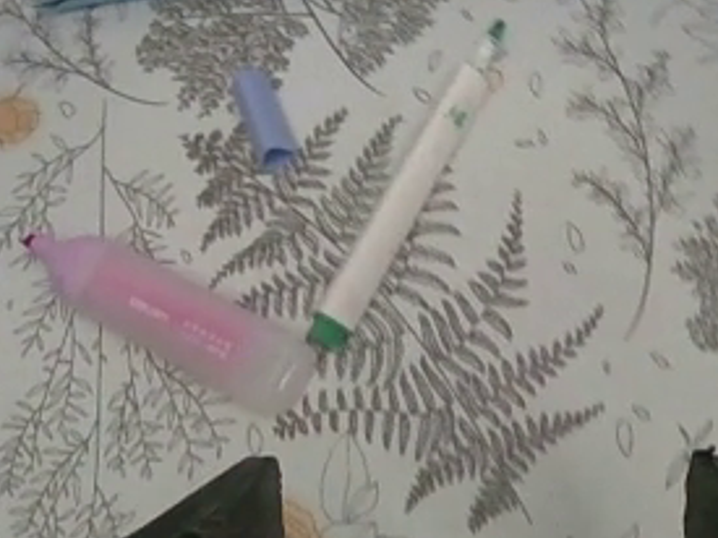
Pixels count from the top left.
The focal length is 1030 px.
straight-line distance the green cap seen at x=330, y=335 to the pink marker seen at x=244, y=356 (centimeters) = 2.5
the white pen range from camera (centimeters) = 30.2
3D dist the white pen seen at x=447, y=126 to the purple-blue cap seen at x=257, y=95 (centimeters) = 6.1
